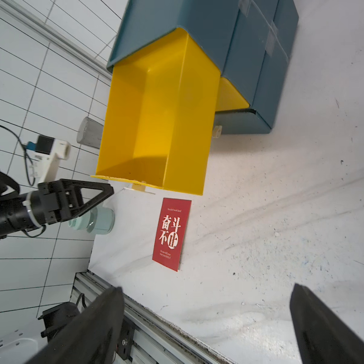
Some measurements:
<question>Quick one: fingertip distance to the postcard located at (172, 233), in cm? Format: JSON</question>
<answer>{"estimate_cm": 37.2}</answer>
